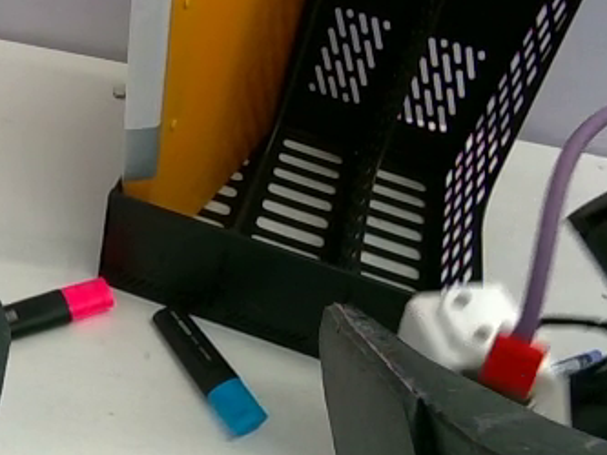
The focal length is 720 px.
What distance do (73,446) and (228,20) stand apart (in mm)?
287

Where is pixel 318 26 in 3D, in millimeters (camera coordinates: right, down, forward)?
(11, -173, 627)

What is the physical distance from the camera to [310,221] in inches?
24.24

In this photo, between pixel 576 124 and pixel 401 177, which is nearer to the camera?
pixel 401 177

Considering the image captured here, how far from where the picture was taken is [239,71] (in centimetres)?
52.6

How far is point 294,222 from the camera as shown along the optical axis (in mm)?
608

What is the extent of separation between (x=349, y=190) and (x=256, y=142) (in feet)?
0.306

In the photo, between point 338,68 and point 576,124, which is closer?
point 338,68

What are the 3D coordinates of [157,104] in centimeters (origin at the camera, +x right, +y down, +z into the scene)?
(-8.9, -7.5, 42.9)

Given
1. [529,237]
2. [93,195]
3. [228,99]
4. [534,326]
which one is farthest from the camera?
[529,237]

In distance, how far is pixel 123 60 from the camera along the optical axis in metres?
0.719

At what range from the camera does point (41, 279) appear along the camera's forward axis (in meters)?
0.494

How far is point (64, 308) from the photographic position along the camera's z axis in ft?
1.522

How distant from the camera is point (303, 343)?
509 mm

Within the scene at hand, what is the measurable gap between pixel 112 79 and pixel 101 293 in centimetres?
28.5

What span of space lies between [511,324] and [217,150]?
0.316 meters

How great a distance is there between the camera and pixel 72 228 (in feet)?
1.761

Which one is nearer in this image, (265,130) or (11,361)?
(11,361)

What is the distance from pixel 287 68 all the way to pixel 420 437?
0.558m

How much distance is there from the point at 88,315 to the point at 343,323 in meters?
0.385

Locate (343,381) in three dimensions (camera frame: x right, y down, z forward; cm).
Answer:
(0.7, 2.8, 13.1)

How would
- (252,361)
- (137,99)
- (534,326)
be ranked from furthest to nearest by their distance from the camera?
(252,361) > (137,99) > (534,326)

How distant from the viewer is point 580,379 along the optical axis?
1.121 ft
